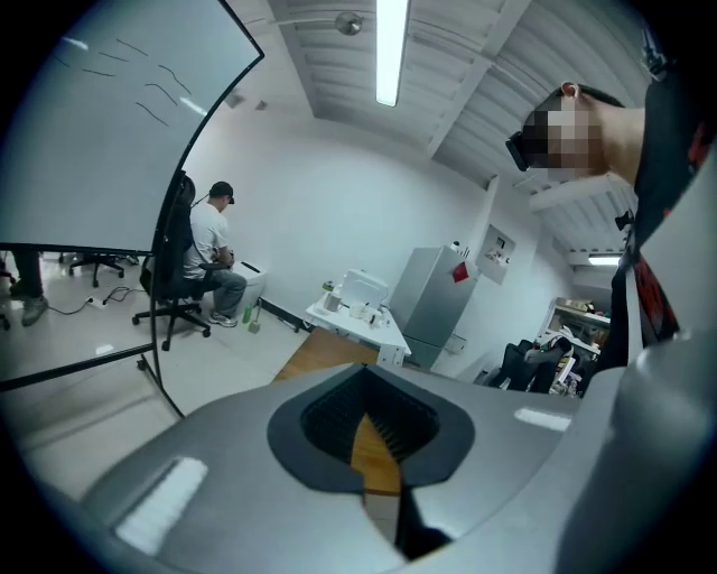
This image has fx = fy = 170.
How far is the spot at pixel (463,271) from me, looking through this camera? Answer in a sentence.
The spot at pixel (463,271) is at a depth of 1.38m.
Please compute the straight-line distance between the spot at pixel (392,136) and the spot at pixel (341,173). Answer in a sentence.
The direct distance between the spot at pixel (392,136) and the spot at pixel (341,173) works out to 0.90m.
From the camera, how far is the spot at pixel (225,381)? Answer in a sentence.
Measured from the camera, the spot at pixel (225,381) is 1.03m away.
Between the spot at pixel (505,378) and the spot at pixel (463,271), how far is it? Answer in a sentence.
A string stretched from the spot at pixel (463,271) to the spot at pixel (505,378) would measure 1.51m.
Estimate the distance that separates the spot at pixel (225,381) and the spot at pixel (313,144). Answer in a sentence.
The direct distance between the spot at pixel (225,381) and the spot at pixel (313,144) works out to 2.84m.
What's the depth of the spot at pixel (313,144) in this frame? Answer in a sentence.
The distance from the camera to the spot at pixel (313,144) is 1.85m.
What distance is the spot at pixel (505,378) from the camera at? Answer in a sentence.
The spot at pixel (505,378) sits 1.51m from the camera.
Is the spot at pixel (282,284) less than 1.4m out from the lens? (Y/N)
N
